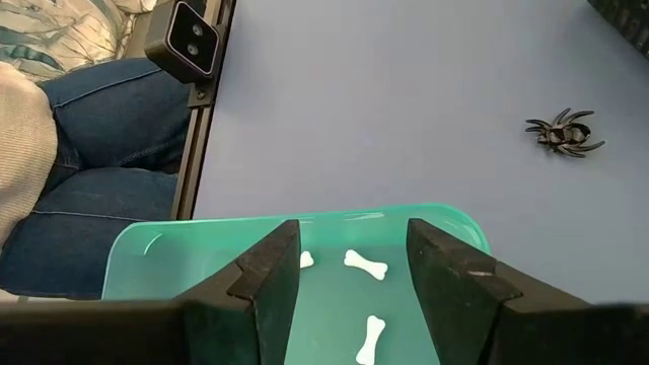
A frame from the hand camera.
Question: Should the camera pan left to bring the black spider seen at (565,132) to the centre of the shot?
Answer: No

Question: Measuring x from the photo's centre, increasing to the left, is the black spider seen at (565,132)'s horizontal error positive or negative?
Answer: Negative

